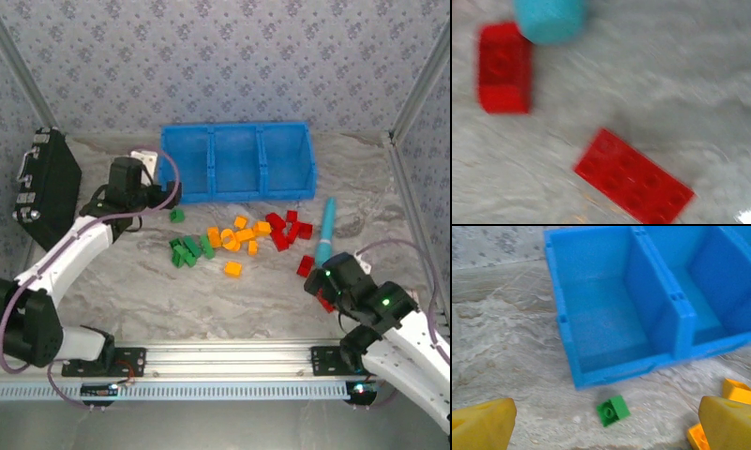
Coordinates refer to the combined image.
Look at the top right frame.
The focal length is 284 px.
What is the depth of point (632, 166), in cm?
15.9
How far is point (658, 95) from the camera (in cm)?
17.1
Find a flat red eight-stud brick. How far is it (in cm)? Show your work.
Pixel: (634, 179)
Opposite edges: (588, 147), (678, 215)
Span in pixels = √((678 − 588)² + (215 − 147)²) = 113 px
Real span ≈ 6.2 cm
Depth = focal length × real span / span in pixels = 284 × 6.2 / 113 = 15.6 cm
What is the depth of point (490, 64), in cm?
18.1
